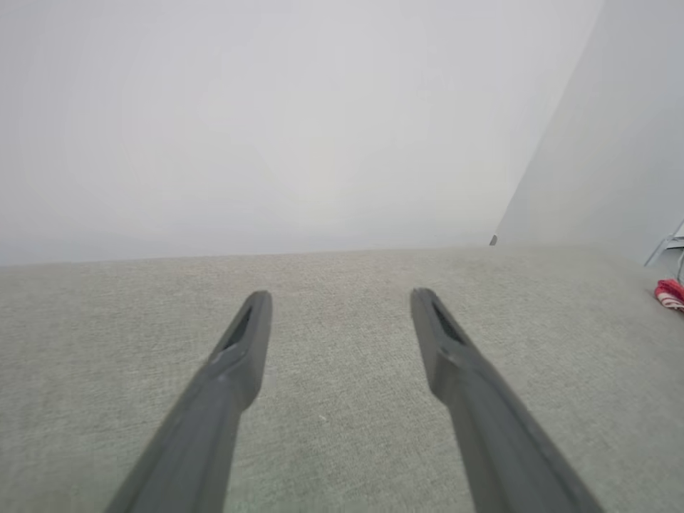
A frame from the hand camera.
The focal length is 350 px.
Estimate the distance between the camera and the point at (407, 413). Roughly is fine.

192mm

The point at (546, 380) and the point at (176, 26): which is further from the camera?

the point at (176, 26)

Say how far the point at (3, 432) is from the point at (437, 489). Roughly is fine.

206mm

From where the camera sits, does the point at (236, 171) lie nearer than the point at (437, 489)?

no

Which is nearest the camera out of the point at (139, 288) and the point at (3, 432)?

the point at (3, 432)

